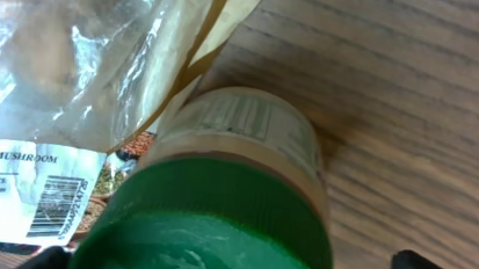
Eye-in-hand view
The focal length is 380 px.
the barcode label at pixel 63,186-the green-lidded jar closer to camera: The green-lidded jar.
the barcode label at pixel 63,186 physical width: 1.2 cm.
